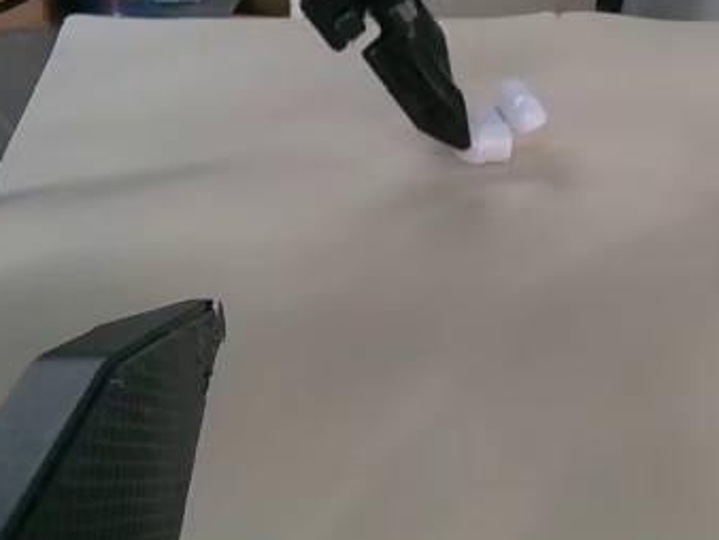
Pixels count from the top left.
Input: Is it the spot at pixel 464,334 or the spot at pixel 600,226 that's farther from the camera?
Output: The spot at pixel 600,226
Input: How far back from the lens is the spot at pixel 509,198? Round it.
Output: 44 cm
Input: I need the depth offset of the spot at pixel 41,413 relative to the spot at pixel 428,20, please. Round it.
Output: -34 cm
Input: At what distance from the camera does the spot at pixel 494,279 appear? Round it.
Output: 38 cm
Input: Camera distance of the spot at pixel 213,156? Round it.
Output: 48 cm
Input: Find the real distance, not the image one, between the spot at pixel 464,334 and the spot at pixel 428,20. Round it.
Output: 16 cm
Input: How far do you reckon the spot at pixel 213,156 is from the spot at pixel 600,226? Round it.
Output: 22 cm
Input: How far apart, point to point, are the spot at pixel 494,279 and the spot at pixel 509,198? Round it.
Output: 8 cm
